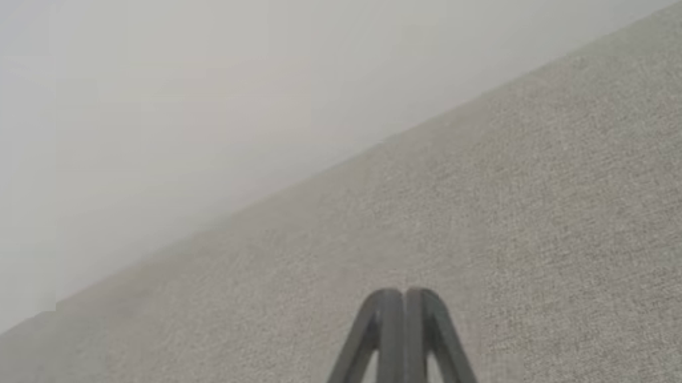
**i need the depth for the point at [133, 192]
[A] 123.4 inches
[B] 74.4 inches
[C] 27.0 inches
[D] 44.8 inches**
[C] 27.0 inches

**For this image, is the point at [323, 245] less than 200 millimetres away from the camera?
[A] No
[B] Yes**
[A] No

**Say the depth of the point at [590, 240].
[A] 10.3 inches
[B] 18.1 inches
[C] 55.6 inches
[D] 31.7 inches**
[A] 10.3 inches

